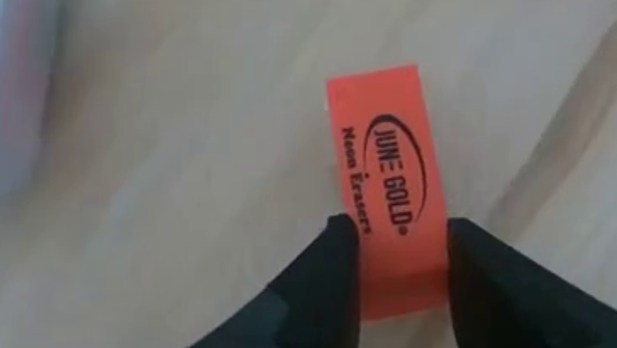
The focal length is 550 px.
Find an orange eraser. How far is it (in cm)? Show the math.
Pixel: (390, 177)
Opposite edges: (372, 73), (413, 311)
Size in the image = sqrt((413 - 372)**2 + (311 - 73)**2) = 242 px
Real size ~ 4.8 cm
Distance = focal length * real size / size in the image = 550 * 4.8 / 242 = 10.9 cm
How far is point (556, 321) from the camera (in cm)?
6.5
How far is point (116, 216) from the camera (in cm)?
13.0
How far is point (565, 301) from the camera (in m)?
0.070
